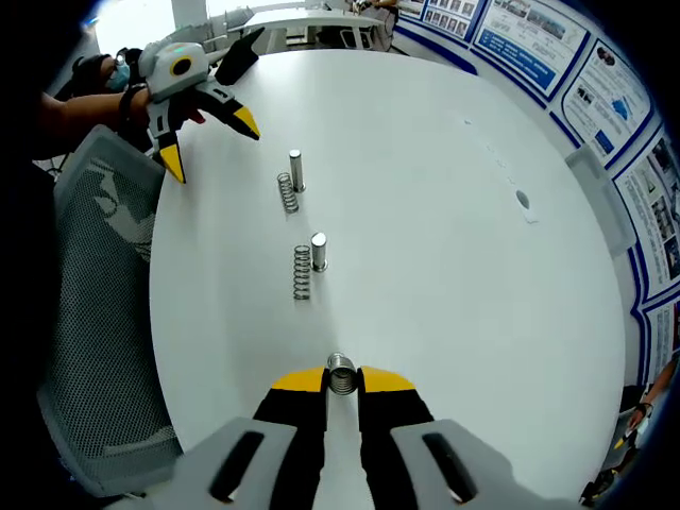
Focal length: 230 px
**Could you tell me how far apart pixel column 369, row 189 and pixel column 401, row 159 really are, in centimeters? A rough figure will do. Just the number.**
8

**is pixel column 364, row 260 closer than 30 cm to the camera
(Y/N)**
Y

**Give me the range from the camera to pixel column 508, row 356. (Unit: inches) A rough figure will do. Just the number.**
8

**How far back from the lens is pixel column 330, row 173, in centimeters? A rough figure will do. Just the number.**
27

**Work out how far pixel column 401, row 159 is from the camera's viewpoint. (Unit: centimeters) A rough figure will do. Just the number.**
29

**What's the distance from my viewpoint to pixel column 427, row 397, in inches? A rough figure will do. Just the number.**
7

